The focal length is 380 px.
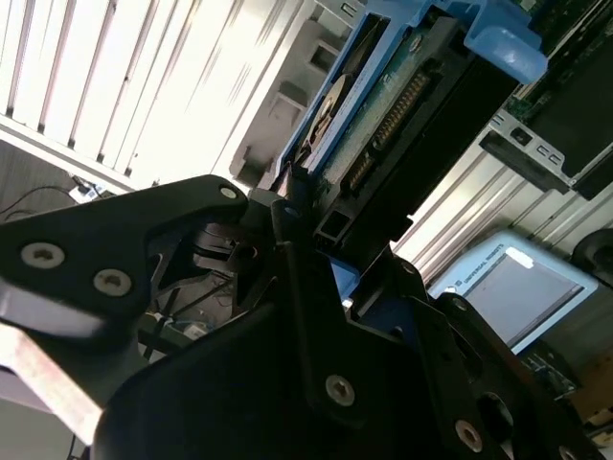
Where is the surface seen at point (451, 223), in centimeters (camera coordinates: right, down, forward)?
(22.0, -0.7, 56.9)

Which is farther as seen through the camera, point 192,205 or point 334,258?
point 334,258

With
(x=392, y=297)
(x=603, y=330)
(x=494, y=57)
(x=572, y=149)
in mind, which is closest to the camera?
(x=494, y=57)

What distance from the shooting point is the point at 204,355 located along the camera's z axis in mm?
66

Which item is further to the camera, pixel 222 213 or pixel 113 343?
pixel 222 213

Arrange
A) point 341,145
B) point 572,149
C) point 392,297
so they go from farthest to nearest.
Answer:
point 572,149 → point 341,145 → point 392,297

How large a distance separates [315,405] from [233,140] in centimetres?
48.1

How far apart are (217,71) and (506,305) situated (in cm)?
55.5

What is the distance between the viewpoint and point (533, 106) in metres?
0.454

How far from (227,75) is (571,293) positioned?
612mm

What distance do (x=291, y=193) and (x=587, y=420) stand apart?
243.8 centimetres

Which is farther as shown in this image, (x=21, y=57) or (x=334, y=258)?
(x=21, y=57)

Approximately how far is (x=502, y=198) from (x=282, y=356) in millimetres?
558

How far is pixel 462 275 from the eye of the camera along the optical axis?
57.4 centimetres

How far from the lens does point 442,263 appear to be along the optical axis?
1.995ft

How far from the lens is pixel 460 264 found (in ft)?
1.849

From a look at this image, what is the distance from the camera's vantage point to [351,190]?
11.6cm

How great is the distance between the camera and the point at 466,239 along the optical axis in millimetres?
583

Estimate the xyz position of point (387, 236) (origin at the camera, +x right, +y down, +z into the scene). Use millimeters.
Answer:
(26, 3, 120)

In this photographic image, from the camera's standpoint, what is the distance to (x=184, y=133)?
50.4cm

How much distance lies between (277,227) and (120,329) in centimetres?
5.1

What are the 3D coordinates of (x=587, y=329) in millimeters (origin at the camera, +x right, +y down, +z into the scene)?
(1376, 491, 1826)

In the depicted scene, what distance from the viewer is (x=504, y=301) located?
607 millimetres
